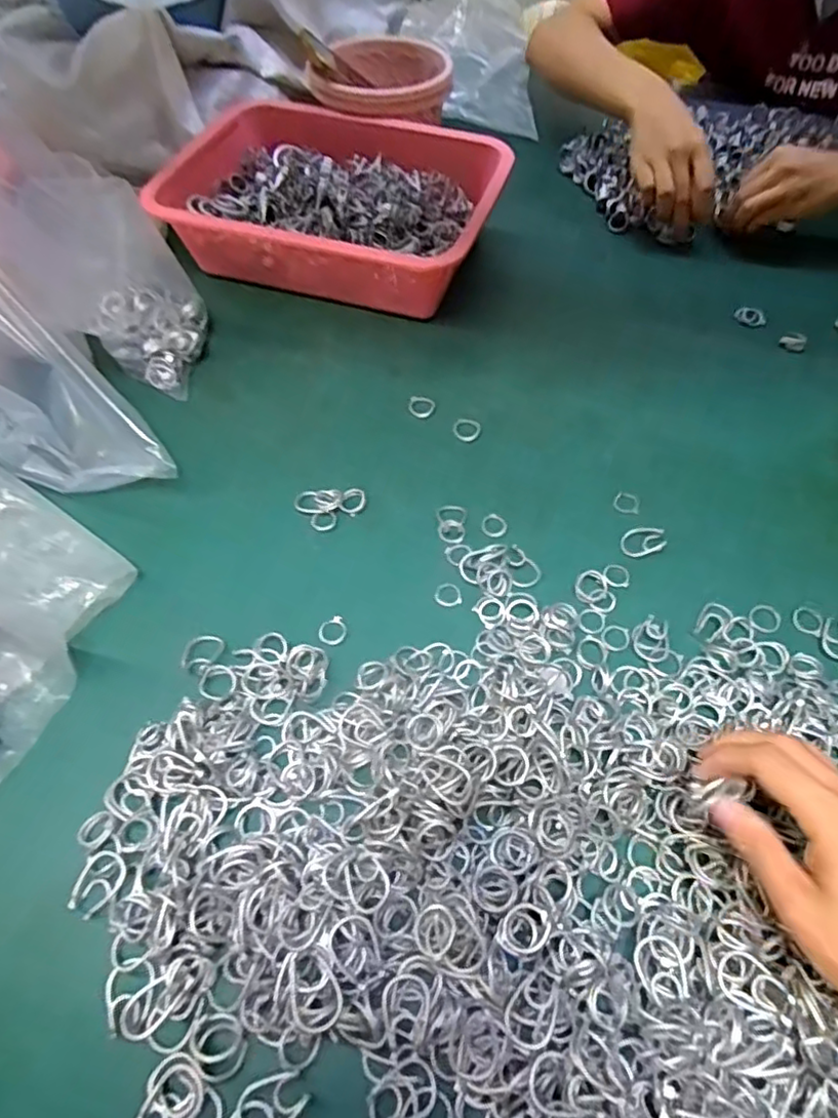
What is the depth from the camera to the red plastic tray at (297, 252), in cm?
64.2
